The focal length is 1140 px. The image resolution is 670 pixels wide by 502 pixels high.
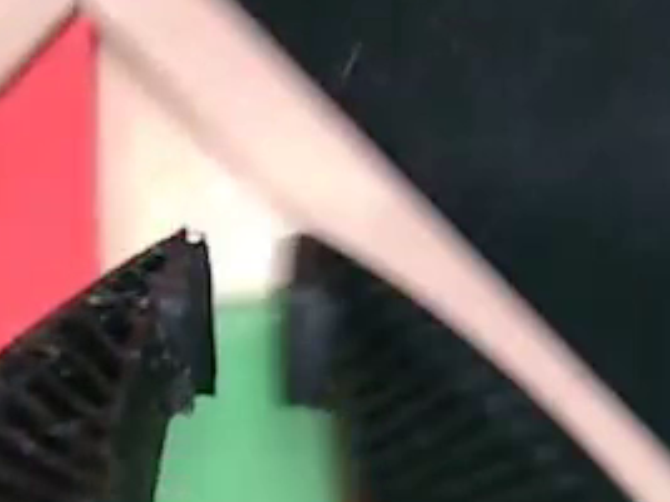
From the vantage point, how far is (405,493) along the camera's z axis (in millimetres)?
97

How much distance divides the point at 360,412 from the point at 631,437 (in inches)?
3.09

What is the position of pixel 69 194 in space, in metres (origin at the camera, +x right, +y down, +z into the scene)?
(-0.035, -0.007, 0.149)

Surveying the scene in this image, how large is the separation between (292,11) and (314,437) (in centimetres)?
6.0

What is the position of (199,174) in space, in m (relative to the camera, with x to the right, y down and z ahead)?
(-0.018, -0.010, 0.153)

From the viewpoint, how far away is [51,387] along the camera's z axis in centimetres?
10.8

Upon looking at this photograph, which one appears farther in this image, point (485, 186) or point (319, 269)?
point (485, 186)

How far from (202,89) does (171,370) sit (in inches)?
1.64

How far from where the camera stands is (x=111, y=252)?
156 millimetres

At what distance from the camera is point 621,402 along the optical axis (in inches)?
6.90

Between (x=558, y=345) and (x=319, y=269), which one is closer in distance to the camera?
(x=319, y=269)

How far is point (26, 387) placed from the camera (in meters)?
0.108

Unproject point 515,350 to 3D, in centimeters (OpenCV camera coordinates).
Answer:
(2.6, 1.4, 16.7)

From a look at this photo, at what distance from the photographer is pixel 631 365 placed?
174mm

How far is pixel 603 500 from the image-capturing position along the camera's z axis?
0.315 feet

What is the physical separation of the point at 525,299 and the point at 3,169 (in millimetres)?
76

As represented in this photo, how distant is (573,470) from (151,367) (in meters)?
0.043

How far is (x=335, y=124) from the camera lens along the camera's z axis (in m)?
0.154

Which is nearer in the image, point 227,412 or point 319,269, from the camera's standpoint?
point 319,269

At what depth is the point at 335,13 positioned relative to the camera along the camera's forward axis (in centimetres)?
15.3
